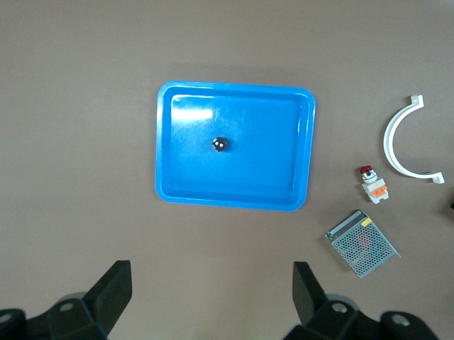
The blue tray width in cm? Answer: Roughly 33.6 centimeters.
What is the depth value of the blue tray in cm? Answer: I'd say 60.9 centimeters.
